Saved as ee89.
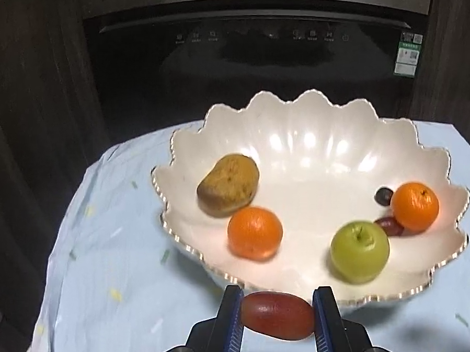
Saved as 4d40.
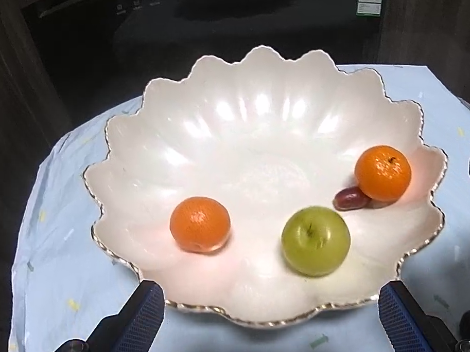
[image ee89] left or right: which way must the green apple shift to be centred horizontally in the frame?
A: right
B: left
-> B: left
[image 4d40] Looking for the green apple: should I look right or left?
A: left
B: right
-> B: right
